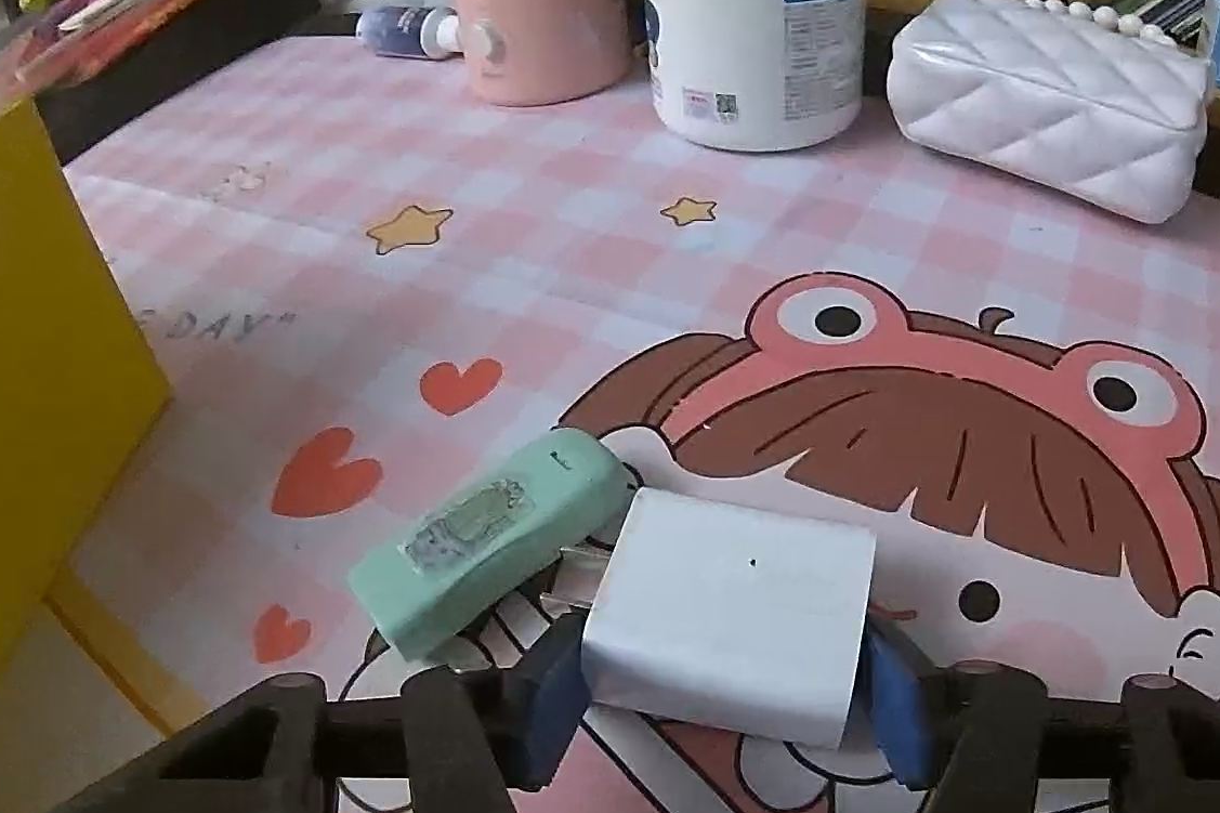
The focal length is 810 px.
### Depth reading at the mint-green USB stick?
approx. 6.6 inches

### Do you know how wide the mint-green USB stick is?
approx. 1.0 inches

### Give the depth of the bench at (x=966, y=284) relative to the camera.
approx. 10.0 inches

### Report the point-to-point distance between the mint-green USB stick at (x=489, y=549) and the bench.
approx. 6.8 inches

